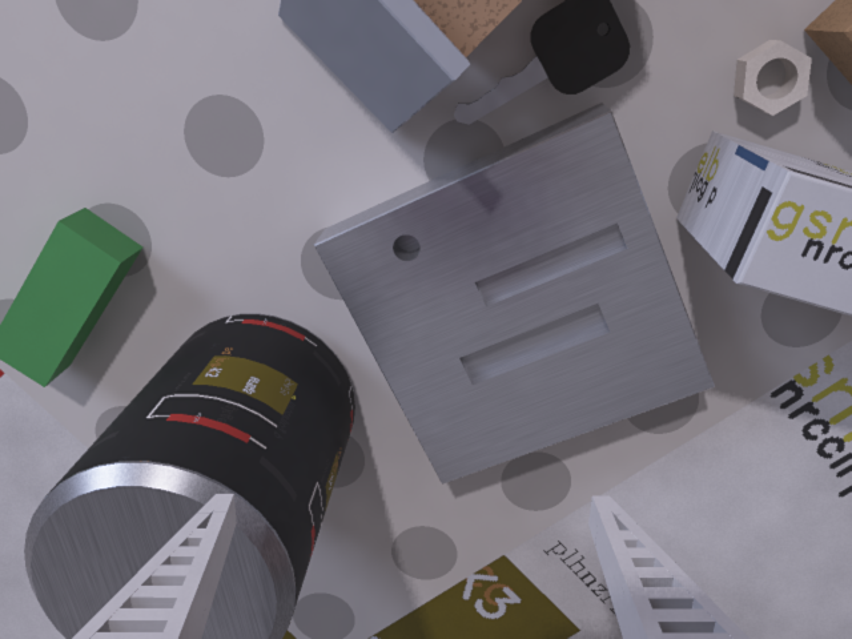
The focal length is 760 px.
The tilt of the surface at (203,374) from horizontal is 90°.
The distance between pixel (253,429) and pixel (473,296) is 86 millimeters.
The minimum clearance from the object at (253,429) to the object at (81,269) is 32 millimeters.
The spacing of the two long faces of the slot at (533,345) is 12 millimeters.
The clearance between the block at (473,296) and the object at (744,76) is 39 millimeters.
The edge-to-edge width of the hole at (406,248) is 9 millimeters.
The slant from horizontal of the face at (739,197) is 90°.
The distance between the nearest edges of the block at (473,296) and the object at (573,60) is 6 millimeters.
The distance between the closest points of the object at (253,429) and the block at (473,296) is 18 millimeters.
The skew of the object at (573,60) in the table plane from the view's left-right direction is 31°.
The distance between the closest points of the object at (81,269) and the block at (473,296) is 69 millimeters.
